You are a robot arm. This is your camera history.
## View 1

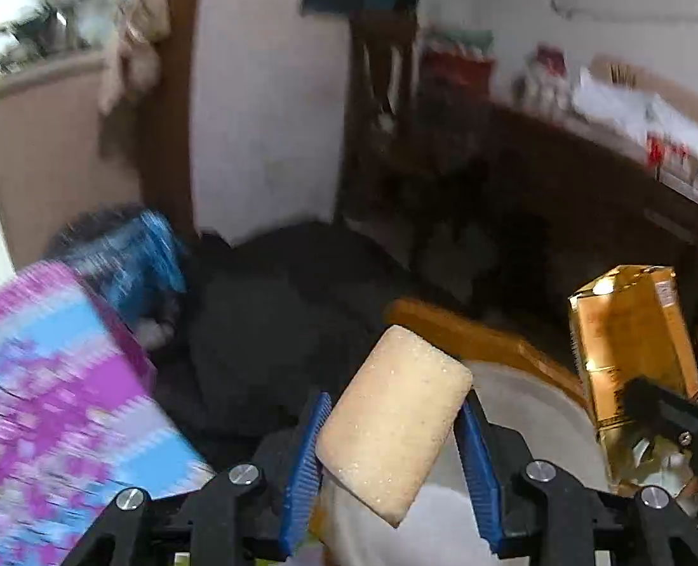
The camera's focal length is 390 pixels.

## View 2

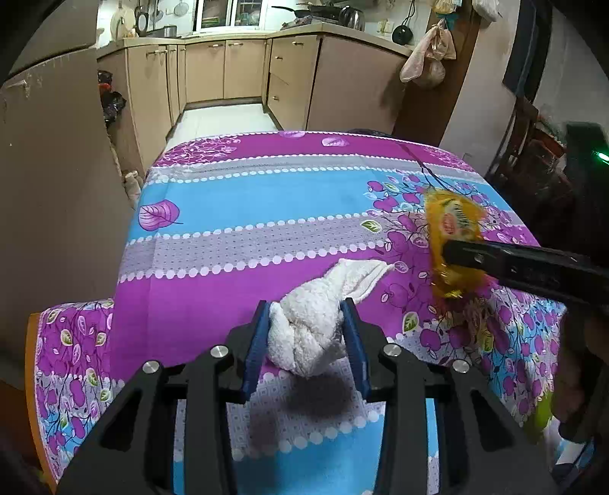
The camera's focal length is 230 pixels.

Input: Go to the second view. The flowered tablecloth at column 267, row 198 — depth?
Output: 216 millimetres
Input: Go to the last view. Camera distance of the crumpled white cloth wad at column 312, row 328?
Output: 108 millimetres
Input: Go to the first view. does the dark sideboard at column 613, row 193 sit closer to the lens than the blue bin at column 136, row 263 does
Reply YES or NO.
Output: YES
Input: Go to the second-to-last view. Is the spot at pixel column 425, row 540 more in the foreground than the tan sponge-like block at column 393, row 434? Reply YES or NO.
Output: NO
